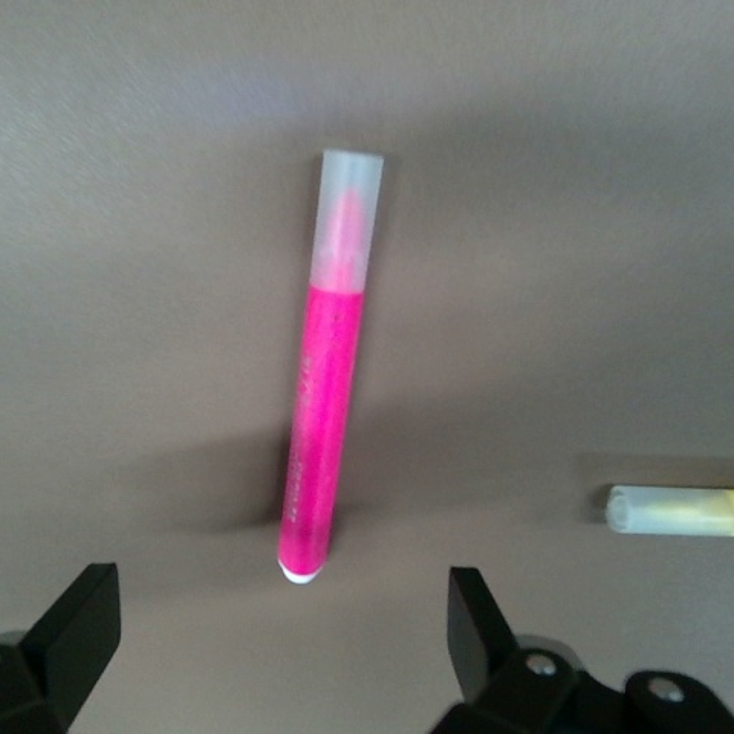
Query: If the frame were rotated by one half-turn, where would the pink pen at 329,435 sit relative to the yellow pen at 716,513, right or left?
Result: Right
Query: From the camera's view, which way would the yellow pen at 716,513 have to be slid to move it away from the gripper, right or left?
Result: Right
